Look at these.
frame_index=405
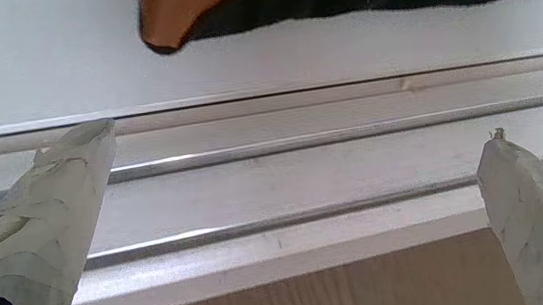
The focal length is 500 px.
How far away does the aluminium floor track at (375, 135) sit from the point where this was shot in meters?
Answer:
About 0.294 m
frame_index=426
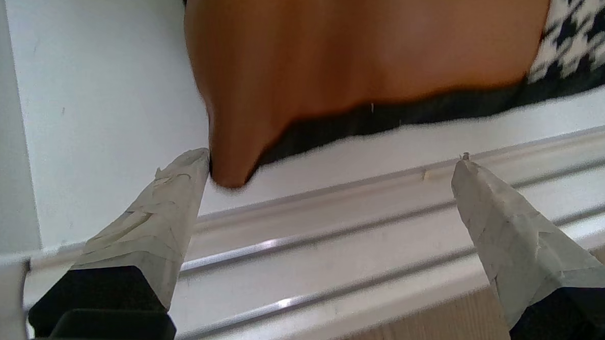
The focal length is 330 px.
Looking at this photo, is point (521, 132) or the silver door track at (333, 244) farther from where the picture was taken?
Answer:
Point (521, 132)
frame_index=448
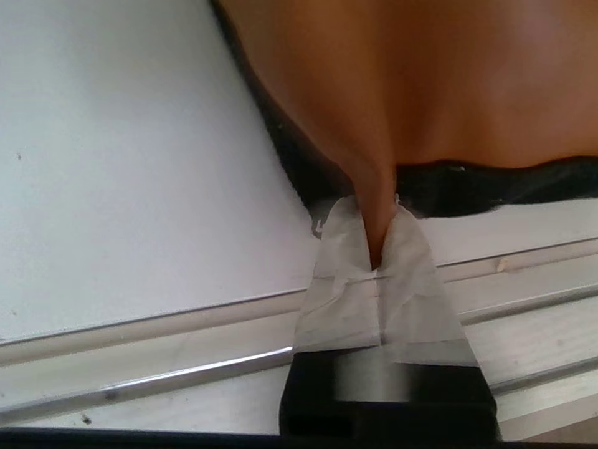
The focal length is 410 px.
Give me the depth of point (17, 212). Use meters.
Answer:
About 0.194 m
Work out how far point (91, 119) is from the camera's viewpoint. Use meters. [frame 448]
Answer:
About 0.204 m
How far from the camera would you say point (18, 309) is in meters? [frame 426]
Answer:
About 0.173 m
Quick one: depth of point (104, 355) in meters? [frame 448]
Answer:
About 0.191 m
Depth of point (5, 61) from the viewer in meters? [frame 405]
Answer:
About 0.238 m
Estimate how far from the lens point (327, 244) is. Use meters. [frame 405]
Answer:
About 0.282 m
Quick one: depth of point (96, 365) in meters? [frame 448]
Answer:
About 0.189 m
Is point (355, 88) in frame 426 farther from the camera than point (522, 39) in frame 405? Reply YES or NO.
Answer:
NO
